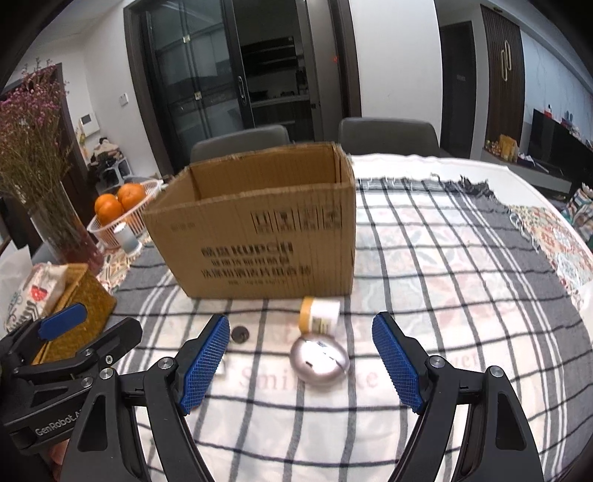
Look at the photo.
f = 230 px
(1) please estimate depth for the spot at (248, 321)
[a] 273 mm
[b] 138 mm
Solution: [a] 273 mm
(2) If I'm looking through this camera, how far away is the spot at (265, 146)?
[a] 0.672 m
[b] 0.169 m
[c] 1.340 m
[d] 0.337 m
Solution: [a] 0.672 m
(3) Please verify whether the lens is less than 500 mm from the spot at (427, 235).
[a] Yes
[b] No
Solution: [a] Yes
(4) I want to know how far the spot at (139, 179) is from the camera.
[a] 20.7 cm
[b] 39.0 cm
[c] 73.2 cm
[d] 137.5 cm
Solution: [d] 137.5 cm
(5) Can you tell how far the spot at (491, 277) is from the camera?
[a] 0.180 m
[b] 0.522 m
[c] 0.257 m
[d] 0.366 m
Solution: [c] 0.257 m
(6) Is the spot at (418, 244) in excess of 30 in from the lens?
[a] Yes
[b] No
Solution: [b] No
